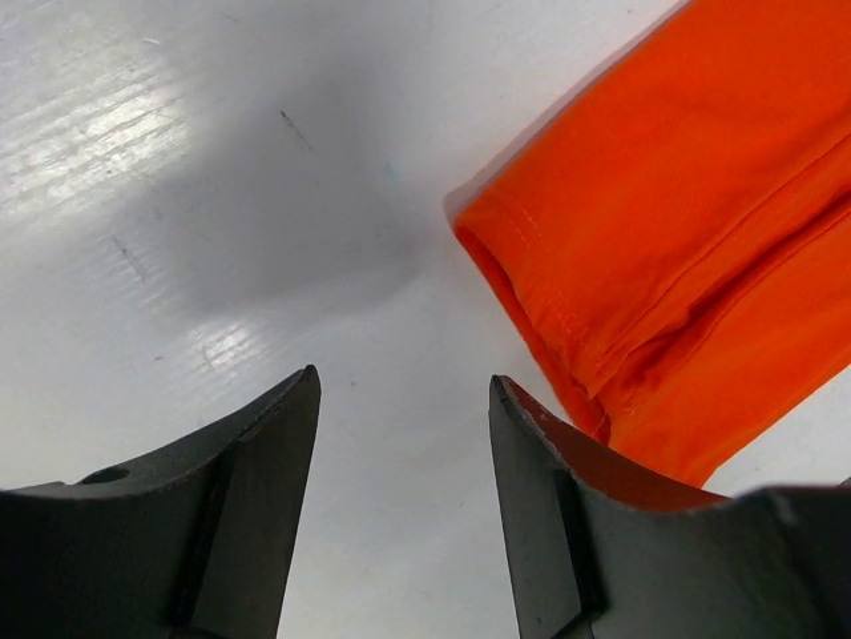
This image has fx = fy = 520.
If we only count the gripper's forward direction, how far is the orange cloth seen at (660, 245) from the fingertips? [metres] 0.082 m
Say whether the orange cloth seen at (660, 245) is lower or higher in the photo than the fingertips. Higher
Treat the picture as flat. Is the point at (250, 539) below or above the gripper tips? Below
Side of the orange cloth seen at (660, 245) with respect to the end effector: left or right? Right
